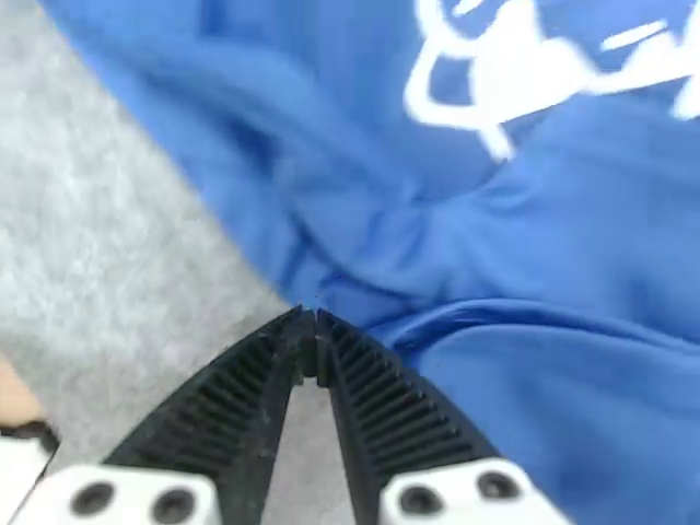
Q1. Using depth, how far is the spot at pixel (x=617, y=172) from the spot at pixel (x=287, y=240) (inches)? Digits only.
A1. 3.8

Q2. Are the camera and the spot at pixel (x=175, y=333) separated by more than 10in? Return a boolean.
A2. false

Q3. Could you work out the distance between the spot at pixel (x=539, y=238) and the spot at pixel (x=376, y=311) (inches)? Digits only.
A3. 2.1

